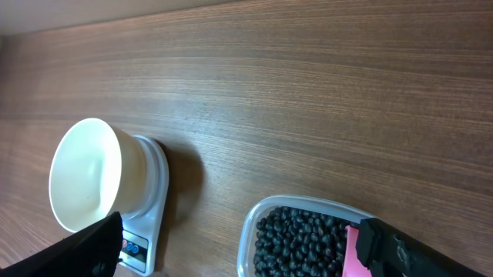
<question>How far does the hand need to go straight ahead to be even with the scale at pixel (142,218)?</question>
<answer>23.8cm.</answer>
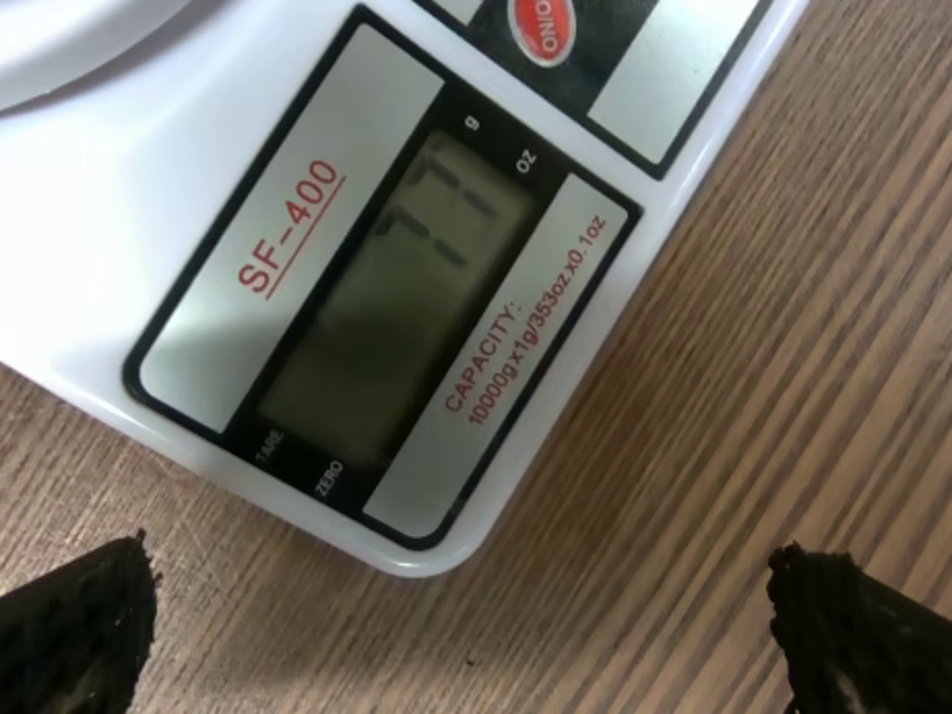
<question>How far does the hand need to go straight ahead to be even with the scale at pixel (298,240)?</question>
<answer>2.7cm.</answer>
